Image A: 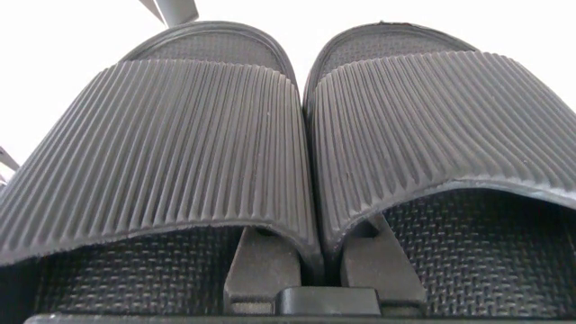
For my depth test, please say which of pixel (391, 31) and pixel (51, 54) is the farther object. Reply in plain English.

Pixel (51, 54) sits farther back.

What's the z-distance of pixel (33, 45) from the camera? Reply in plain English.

57.7 cm from the camera.

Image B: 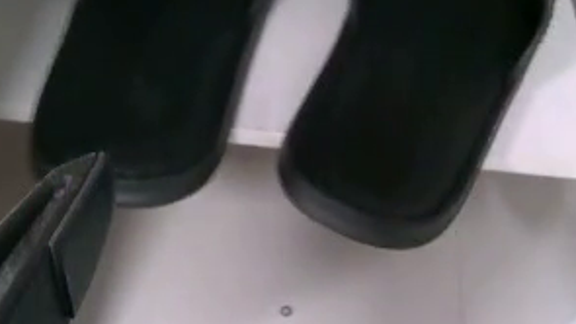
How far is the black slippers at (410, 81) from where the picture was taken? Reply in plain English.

I'd estimate 24.8 cm.

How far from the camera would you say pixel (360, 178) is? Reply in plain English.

Around 22.5 cm.

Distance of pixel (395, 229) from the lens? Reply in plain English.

The camera is 21.9 cm from pixel (395, 229).

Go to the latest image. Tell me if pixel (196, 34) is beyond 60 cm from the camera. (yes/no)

no

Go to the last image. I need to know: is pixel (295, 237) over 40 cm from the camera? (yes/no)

yes

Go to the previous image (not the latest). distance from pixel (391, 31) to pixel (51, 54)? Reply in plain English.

Around 68.7 cm.

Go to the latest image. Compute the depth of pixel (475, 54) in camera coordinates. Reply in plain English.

It's 25.7 cm away.

